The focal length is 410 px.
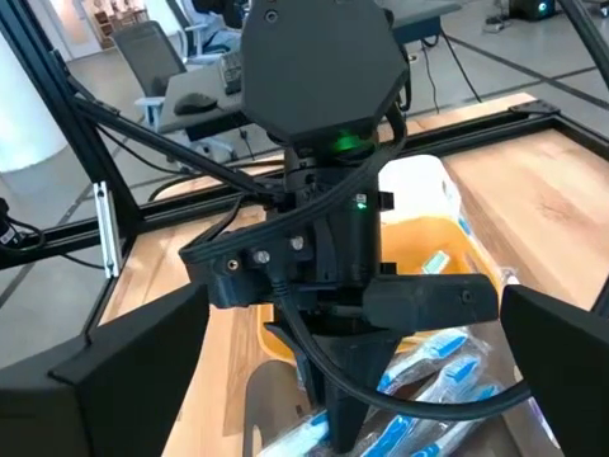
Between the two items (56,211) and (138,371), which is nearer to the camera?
(138,371)

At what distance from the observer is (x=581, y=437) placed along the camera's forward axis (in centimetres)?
7.7

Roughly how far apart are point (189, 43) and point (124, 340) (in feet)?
14.566

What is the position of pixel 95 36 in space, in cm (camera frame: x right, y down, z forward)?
(-257.1, -237.0, 514.3)

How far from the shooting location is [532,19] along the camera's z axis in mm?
4344

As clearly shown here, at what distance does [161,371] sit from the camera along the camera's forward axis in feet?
0.270

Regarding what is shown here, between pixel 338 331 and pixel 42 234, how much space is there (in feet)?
2.424

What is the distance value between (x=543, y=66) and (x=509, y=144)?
127.34 inches

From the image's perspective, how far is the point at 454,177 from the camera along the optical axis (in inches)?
24.51

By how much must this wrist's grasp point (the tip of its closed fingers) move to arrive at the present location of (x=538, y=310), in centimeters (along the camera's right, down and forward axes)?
(3.8, -0.1, -2.0)

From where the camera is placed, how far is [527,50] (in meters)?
3.630

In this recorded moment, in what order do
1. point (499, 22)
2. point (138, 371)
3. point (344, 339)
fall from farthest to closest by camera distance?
point (499, 22) > point (344, 339) > point (138, 371)

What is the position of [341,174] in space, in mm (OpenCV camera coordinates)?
(19, -27, 208)

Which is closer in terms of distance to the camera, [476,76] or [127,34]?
[127,34]

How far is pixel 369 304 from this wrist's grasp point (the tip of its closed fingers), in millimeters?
65

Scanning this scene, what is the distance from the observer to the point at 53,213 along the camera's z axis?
3090 millimetres

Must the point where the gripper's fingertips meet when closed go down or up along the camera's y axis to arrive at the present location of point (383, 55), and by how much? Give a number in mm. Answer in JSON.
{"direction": "up", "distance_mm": 86}

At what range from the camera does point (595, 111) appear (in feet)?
8.045

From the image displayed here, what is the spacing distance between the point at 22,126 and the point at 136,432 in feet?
15.843

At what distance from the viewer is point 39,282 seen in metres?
2.435

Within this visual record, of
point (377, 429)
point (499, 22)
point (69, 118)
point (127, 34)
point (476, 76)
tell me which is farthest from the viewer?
point (499, 22)

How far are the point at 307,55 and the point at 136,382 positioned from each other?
13.1cm

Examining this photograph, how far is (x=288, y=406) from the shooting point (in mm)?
368

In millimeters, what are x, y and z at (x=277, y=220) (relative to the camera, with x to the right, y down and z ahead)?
(-12, -4, 185)

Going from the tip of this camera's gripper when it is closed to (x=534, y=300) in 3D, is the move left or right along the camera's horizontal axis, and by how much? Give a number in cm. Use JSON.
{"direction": "right", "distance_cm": 3.8}

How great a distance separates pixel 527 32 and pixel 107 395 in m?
5.042

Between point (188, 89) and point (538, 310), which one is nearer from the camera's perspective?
point (538, 310)
